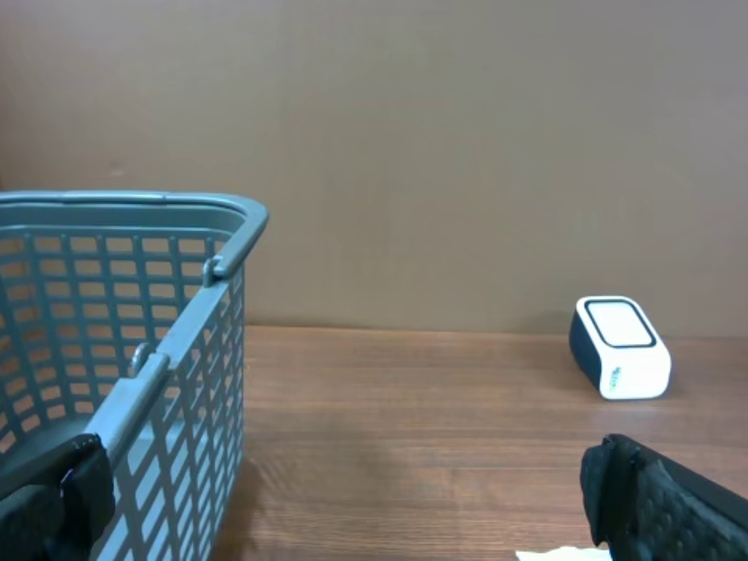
How far should the hand move laterally to line up with the basket at (167, 359) (centimetres)? Roughly is fine. Return JSON. Positive means right.
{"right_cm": -8}
How far away from the viewer does the basket at (167, 359) sit (centimetres)? Roughly is fine. Return JSON.
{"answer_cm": 22}
